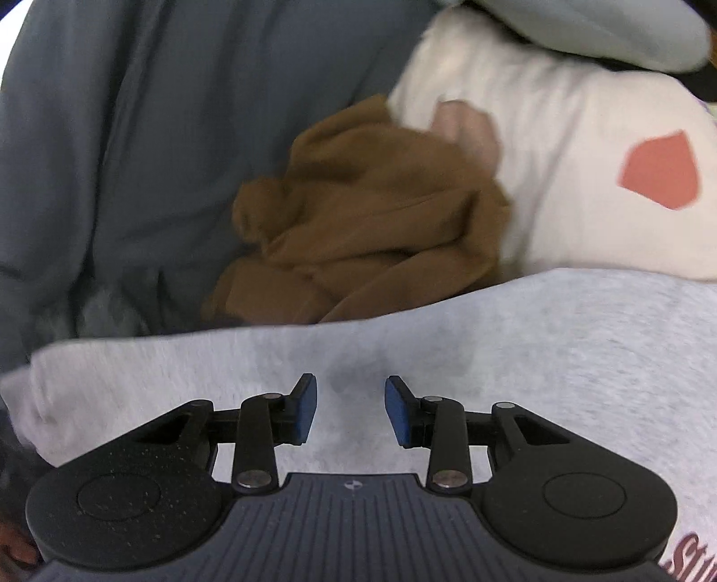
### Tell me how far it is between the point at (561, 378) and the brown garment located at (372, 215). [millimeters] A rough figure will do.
That's roughly 163 millimeters.

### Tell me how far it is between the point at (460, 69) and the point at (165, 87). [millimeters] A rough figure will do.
That's roughly 243 millimeters.

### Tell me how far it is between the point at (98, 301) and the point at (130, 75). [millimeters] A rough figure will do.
That's roughly 215 millimeters.

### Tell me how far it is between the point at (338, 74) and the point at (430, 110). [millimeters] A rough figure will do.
That's roughly 81 millimeters.

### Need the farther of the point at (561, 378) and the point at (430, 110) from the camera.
The point at (430, 110) is farther.

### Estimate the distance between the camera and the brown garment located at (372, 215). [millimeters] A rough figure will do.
I'd say 219 millimeters.

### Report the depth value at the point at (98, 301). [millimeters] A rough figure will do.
Somewhere near 259 millimeters.

